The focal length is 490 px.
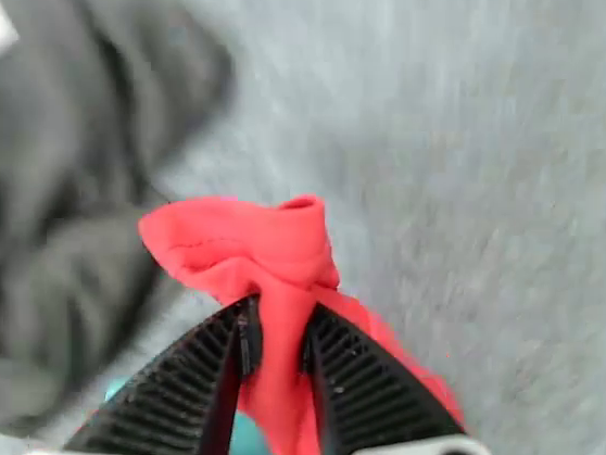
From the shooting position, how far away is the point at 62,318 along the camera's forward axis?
20.2cm

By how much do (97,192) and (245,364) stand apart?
118mm

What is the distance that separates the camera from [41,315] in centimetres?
20.1

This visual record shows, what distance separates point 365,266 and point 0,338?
0.509 ft

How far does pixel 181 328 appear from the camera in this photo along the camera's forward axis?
0.207m

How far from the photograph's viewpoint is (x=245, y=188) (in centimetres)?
20.2

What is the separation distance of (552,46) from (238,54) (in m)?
0.126

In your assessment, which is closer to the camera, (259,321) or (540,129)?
(259,321)

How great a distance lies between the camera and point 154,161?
0.198 m

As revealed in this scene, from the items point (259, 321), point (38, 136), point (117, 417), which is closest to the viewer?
point (117, 417)

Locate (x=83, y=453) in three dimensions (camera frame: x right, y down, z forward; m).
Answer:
(-0.034, 0.035, 0.076)

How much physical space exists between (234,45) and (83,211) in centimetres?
9.0

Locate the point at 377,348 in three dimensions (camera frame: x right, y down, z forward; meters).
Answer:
(0.016, 0.025, 0.104)

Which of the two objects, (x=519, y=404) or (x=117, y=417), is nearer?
(x=117, y=417)

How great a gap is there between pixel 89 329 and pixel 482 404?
0.569 ft

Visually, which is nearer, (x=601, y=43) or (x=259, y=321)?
(x=259, y=321)

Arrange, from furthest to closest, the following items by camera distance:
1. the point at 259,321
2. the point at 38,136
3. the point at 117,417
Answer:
the point at 38,136, the point at 259,321, the point at 117,417

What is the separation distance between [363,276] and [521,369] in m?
0.083

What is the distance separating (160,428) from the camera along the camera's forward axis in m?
0.083

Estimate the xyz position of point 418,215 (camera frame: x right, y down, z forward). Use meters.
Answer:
(0.049, -0.005, 0.210)

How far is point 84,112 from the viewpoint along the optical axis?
19.3cm

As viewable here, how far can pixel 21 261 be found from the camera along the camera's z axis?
199 millimetres

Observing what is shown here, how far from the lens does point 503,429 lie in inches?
8.81
